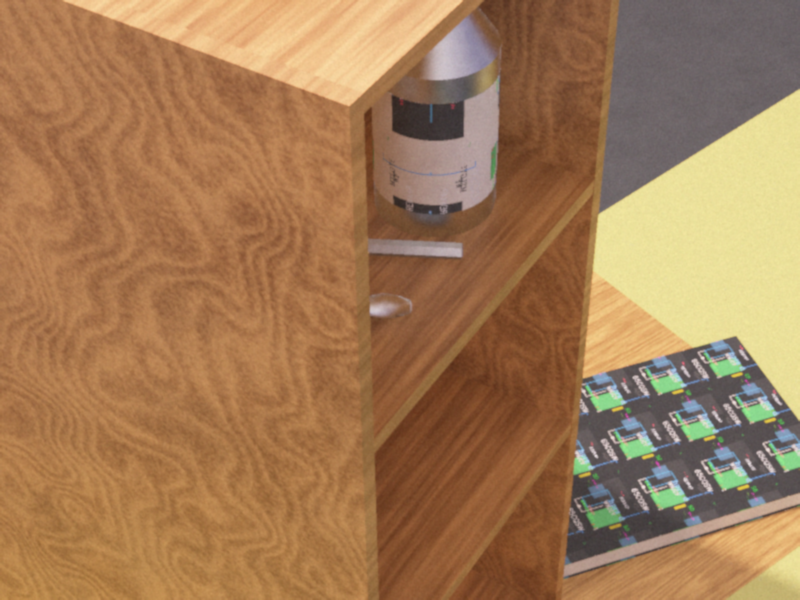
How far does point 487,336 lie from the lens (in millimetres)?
970

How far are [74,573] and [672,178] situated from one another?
72.5cm

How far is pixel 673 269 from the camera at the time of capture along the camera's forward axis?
1369 millimetres

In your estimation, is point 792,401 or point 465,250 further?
point 792,401

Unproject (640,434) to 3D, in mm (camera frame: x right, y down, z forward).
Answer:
(180, 101, 1210)

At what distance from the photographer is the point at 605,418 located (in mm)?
1222

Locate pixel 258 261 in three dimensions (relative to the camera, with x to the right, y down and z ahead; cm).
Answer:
(-5.8, -1.6, 66.6)

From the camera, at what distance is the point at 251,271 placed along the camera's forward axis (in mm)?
673

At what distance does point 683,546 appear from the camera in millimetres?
1154

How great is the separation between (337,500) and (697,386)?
565 mm

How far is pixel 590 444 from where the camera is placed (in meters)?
1.203

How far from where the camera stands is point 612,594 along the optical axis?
3.686 feet

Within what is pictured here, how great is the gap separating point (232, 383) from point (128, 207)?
0.096 meters

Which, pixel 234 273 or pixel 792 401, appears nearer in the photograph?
pixel 234 273

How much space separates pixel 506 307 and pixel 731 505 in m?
0.311

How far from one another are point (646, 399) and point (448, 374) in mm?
280

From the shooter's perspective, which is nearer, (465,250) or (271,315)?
(271,315)

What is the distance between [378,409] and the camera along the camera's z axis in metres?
0.729

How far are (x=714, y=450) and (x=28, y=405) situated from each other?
1.815 ft

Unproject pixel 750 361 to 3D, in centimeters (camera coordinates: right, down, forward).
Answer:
(27.4, 4.8, 126.5)

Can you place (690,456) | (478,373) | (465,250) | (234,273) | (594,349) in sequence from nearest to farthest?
(234,273), (465,250), (478,373), (690,456), (594,349)

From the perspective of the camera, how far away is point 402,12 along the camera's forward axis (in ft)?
2.054

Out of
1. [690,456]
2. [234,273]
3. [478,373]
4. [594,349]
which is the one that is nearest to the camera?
[234,273]
